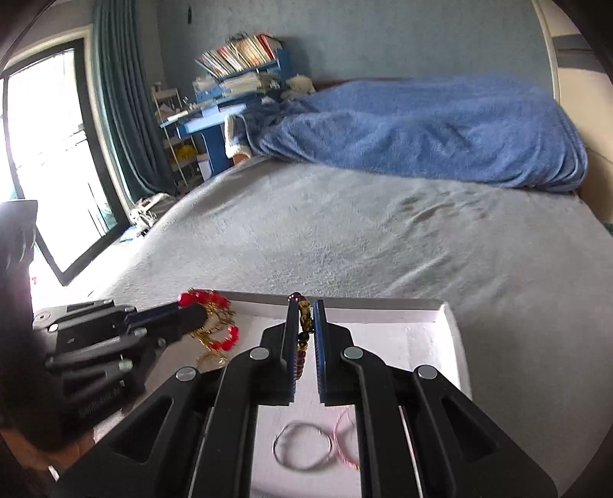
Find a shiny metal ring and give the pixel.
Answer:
(302, 448)

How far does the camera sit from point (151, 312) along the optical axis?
123mm

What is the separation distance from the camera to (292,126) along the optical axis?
795 mm

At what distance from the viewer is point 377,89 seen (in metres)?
0.777

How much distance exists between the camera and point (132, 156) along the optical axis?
136.1 cm

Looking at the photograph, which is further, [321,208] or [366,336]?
[321,208]

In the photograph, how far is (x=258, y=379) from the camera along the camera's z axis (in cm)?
7.1

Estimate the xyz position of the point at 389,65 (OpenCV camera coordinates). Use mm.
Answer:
(530, -1158, 1055)

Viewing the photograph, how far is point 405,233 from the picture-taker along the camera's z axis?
36.9 centimetres

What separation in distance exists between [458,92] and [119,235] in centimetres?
245.6

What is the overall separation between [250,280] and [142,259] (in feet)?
0.936

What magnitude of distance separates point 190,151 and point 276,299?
212.1cm

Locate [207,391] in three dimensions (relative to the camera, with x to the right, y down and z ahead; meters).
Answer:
(-0.034, 0.049, 0.067)

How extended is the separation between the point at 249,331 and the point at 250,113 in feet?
2.963

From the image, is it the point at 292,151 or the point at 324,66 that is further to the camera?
the point at 324,66

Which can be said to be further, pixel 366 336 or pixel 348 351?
pixel 366 336

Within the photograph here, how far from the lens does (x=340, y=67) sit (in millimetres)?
1168

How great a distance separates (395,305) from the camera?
221 mm
